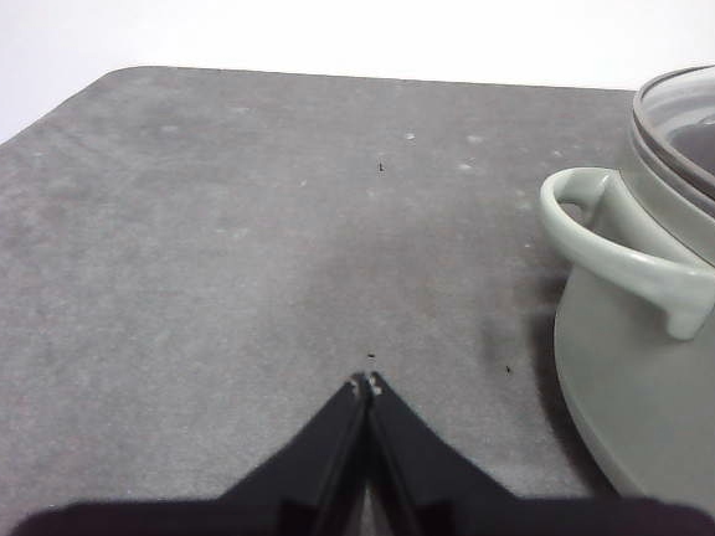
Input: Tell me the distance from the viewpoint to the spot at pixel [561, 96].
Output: I'd estimate 689 millimetres.
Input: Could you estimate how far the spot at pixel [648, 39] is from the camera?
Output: It's roughly 697 millimetres from the lens.
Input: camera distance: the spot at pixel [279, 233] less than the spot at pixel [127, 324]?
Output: no
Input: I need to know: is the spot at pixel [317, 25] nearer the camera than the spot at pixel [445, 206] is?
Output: no
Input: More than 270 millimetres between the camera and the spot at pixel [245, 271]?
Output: yes
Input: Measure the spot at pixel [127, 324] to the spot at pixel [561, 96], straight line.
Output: It's about 584 millimetres.
